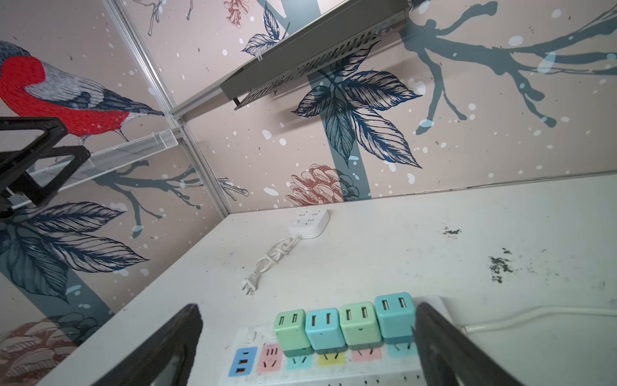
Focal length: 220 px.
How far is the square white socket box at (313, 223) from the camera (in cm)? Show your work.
True size ≈ 9.7 cm
Endpoints: (290, 223), (327, 223)
Size in pixels = 327 - 290 = 37 px
Distance = focal length * true size / size in pixels = 220 * 9.7 / 37 = 57.7 cm
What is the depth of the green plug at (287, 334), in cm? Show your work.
True size ≈ 3.7 cm
Endpoints: (276, 337), (305, 331)
Size in pixels = sqrt((305 - 276)^2 + (337 - 331)^2) = 30 px
Distance = focal length * true size / size in pixels = 220 * 3.7 / 30 = 27.1 cm
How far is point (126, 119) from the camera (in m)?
0.705
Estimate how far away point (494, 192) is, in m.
0.441
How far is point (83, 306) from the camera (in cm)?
57.7
